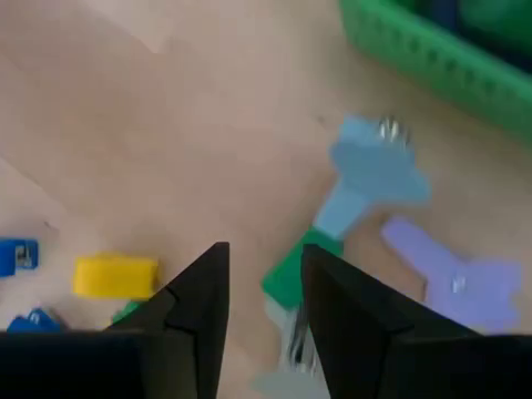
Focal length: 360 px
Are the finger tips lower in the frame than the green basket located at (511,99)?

Yes.

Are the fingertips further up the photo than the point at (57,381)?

Yes.

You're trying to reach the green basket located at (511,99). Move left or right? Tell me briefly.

My answer: right.

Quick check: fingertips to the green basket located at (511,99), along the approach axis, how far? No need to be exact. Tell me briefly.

24 mm or so.

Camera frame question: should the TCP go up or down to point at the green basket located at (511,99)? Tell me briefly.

Should be up.

